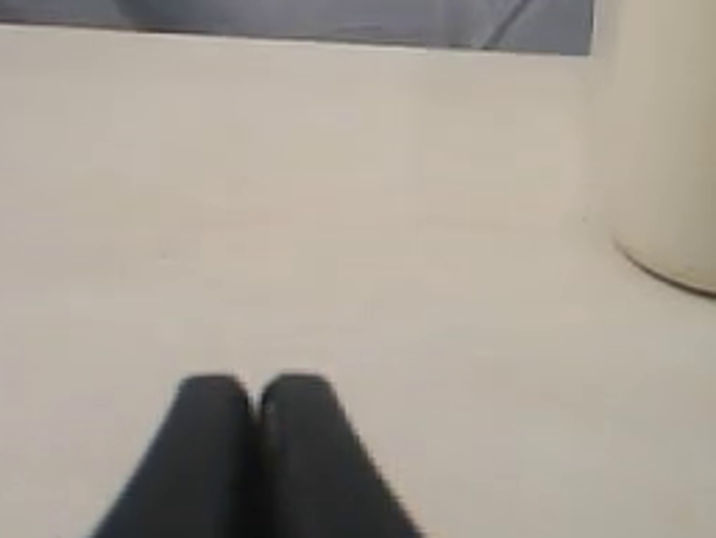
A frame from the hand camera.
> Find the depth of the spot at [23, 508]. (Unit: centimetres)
About 39.7 cm
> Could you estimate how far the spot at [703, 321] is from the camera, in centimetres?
About 50.7 cm
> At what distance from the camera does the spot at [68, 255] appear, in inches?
About 20.0 in
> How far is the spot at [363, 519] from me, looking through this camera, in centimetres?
About 9.3 cm
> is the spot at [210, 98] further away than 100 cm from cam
No
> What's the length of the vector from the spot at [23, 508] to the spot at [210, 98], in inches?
About 10.8 in
